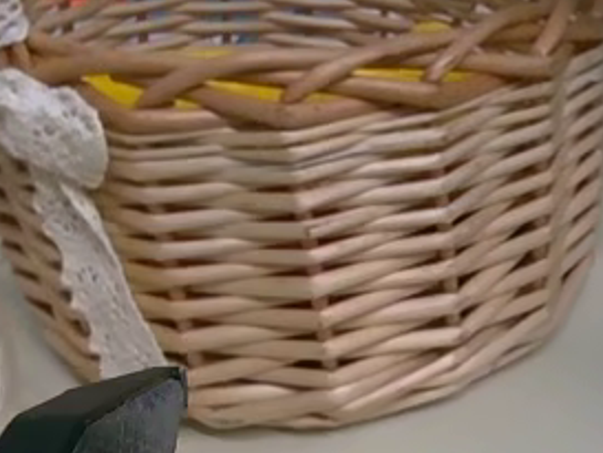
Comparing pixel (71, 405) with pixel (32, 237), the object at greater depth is pixel (32, 237).
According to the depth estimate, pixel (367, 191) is 20.1 cm from the camera.
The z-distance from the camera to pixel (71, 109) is 19.1 cm.
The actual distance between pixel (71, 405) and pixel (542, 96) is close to 15.6 cm.
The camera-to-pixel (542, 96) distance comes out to 20.8 cm.
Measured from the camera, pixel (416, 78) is 19.5 cm away.
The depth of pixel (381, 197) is 20.1 cm.
